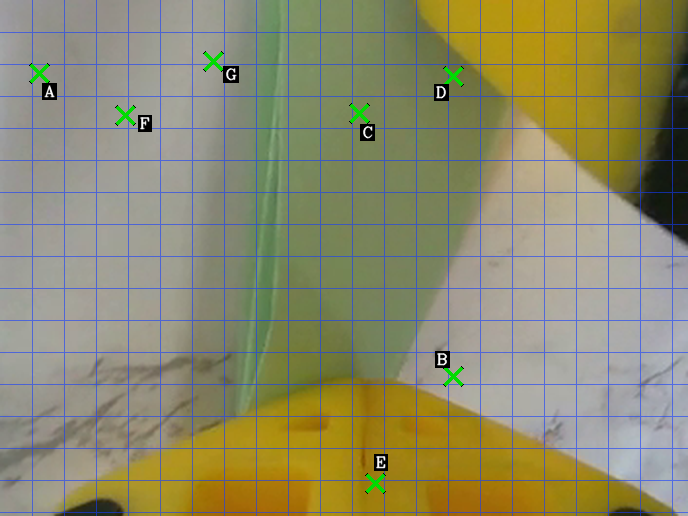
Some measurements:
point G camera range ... 7.7 cm
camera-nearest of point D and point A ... point A
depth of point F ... 7.4 cm
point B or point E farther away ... point B
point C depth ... 8.8 cm
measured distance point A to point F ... 0.9 cm
